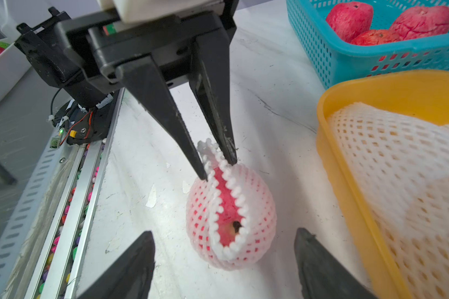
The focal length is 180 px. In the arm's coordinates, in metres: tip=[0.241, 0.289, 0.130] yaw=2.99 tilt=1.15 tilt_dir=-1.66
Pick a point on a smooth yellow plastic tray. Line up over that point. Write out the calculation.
Smooth yellow plastic tray: at (423, 87)
Where the gripper would land: (226, 245)
Error right in the image ≈ 0.219 m
Error up in the image ≈ 0.149 m
Image right, in the arm's axes = (cos(yaw), sin(yaw)) = (cos(2.99), sin(2.99)) = (-0.989, 0.151)
Image up, in the arm's axes = (-sin(yaw), cos(yaw)) = (-0.151, -0.989)
Move = error right * image right + error up * image up = 0.219 * (-0.989, 0.151) + 0.149 * (-0.151, -0.989) = (-0.239, -0.114) m
Goal = tip + move = (0.241, 0.289) + (-0.239, -0.114) = (0.002, 0.175) m
Distance to move = sqrt((-0.239)^2 + (-0.114)^2) = 0.265 m
Already lined up (within 0.02 m)? 0.265 >= 0.02, so no
